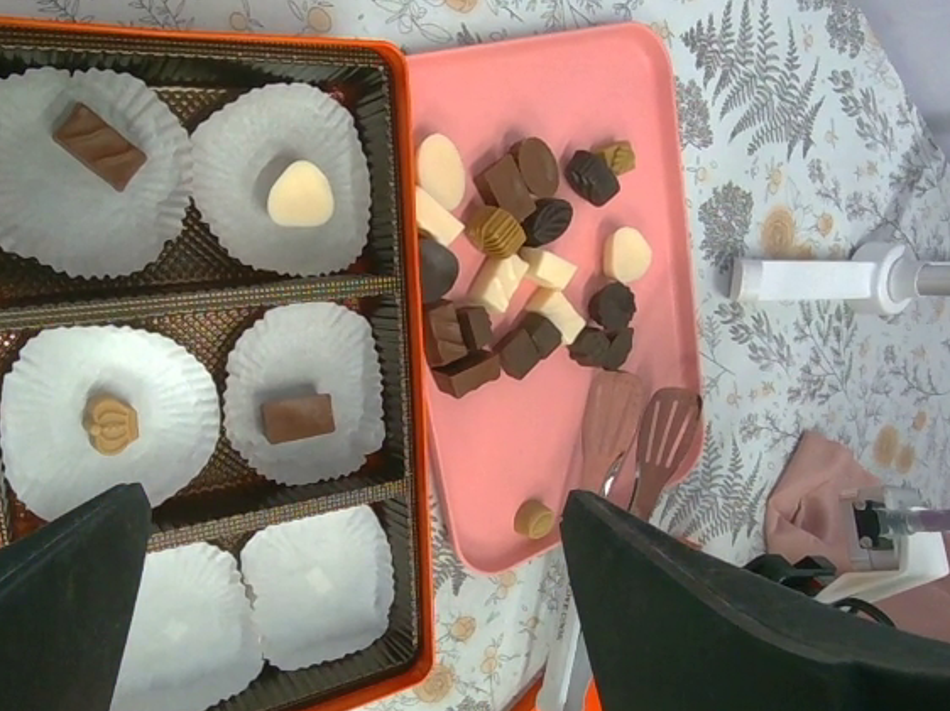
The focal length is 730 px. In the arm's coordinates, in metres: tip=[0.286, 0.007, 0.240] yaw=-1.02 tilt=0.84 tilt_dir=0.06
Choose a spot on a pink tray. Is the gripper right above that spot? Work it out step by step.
Pink tray: pixel (567, 88)
Where the gripper would land: (145, 384)
Gap right in the picture ≈ 0.252 m
Gap up in the picture ≈ 0.164 m
Picture right, in the arm's axes = (cos(yaw), sin(yaw)) = (cos(-1.02), sin(-1.02)) = (0.523, -0.852)
Picture up, in the arm's axes = (-sin(yaw), cos(yaw)) = (0.852, 0.523)
Move = gap right * picture right + gap up * picture up = 0.252 * (0.523, -0.852) + 0.164 * (0.852, 0.523) = (0.272, -0.129) m
New position = tip + move = (0.286, 0.007) + (0.272, -0.129) = (0.558, -0.122) m
Distance to move = sqrt(0.272^2 + (-0.129)^2) = 0.301 m
Lined up (within 0.02 m)? 0.301 >= 0.02, so no
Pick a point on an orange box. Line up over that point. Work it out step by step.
Orange box: pixel (9, 299)
Where the gripper would land: (145, 384)
Gap right in the picture ≈ -0.055 m
Gap up in the picture ≈ 0.040 m
Picture right, in the arm's axes = (cos(yaw), sin(yaw)) = (cos(-1.02), sin(-1.02)) = (0.523, -0.852)
Picture up, in the arm's axes = (-sin(yaw), cos(yaw)) = (0.852, 0.523)
Move = gap right * picture right + gap up * picture up = -0.055 * (0.523, -0.852) + 0.040 * (0.852, 0.523) = (0.005, 0.068) m
New position = tip + move = (0.286, 0.007) + (0.005, 0.068) = (0.291, 0.075) m
Distance to move = sqrt(0.005^2 + 0.068^2) = 0.068 m
Lined up before moving (within 0.02 m)? 0.068 >= 0.02, so no
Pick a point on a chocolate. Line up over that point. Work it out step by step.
Chocolate: pixel (83, 135)
Where the gripper would land: (145, 384)
Gap right in the picture ≈ -0.022 m
Gap up in the picture ≈ 0.109 m
Picture right, in the arm's axes = (cos(yaw), sin(yaw)) = (cos(-1.02), sin(-1.02)) = (0.523, -0.852)
Picture up, in the arm's axes = (-sin(yaw), cos(yaw)) = (0.852, 0.523)
Move = gap right * picture right + gap up * picture up = -0.022 * (0.523, -0.852) + 0.109 * (0.852, 0.523) = (0.081, 0.076) m
New position = tip + move = (0.286, 0.007) + (0.081, 0.076) = (0.367, 0.083) m
Distance to move = sqrt(0.081^2 + 0.076^2) = 0.111 m
Lined up before moving (within 0.02 m)? 0.111 >= 0.02, so no
